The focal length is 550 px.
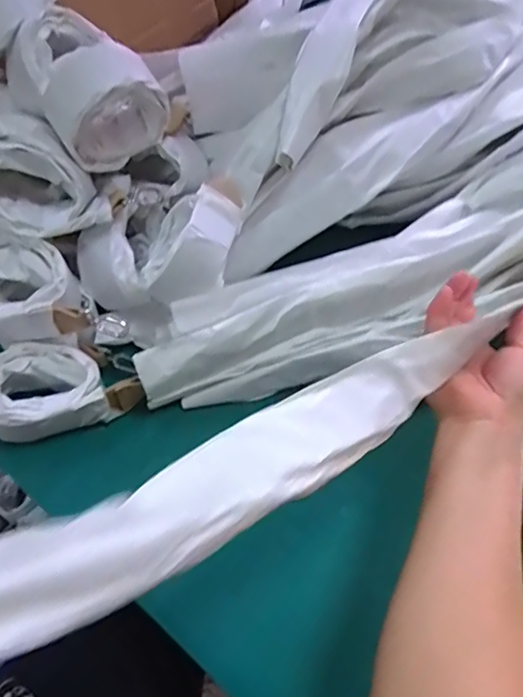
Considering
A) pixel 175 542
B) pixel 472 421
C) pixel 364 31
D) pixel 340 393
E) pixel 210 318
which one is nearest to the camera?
pixel 175 542

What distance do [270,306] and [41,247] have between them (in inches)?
8.26

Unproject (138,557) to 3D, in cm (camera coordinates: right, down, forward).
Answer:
(-4.1, 7.0, 18.0)

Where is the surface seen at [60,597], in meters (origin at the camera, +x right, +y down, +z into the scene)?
(-0.062, 0.076, 0.162)

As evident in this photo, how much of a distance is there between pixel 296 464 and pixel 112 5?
2.203 ft

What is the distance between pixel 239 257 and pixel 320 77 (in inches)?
6.72

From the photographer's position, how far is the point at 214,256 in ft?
1.52

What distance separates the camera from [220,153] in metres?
0.57

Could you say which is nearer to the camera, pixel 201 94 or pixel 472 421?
pixel 472 421

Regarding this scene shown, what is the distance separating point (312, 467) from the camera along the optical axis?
23.9cm

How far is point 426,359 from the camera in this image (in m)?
0.32

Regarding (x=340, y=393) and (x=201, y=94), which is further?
(x=201, y=94)

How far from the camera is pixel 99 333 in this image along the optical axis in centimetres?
51.9

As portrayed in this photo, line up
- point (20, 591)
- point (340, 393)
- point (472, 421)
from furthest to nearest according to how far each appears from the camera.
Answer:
point (472, 421) > point (340, 393) > point (20, 591)

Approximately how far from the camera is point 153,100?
0.48m

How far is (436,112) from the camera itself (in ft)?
1.81

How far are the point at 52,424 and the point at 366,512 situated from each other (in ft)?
0.90

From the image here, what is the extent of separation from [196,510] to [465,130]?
20.73 inches

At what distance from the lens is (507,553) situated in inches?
11.98

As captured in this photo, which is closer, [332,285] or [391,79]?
[332,285]

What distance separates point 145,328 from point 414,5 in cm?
41.2

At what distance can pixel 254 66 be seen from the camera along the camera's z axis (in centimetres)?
56.5

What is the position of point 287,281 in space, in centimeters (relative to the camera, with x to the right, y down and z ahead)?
(2.2, -5.7, 47.2)
